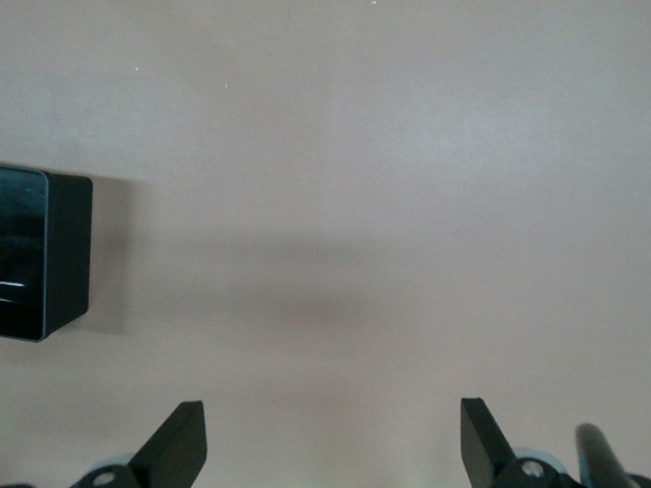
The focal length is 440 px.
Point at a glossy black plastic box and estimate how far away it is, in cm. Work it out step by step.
Location: (46, 208)
Edge pixels: (46, 172), (46, 337)
Size in pixels = 337 − 172 = 165 px
Actual size ≈ 22.8 cm
Depth = focal length × actual size ÷ size in pixels = 440 × 22.8 ÷ 165 = 60.8 cm
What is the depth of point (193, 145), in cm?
65.3
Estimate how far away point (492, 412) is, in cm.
68.1
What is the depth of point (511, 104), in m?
0.61
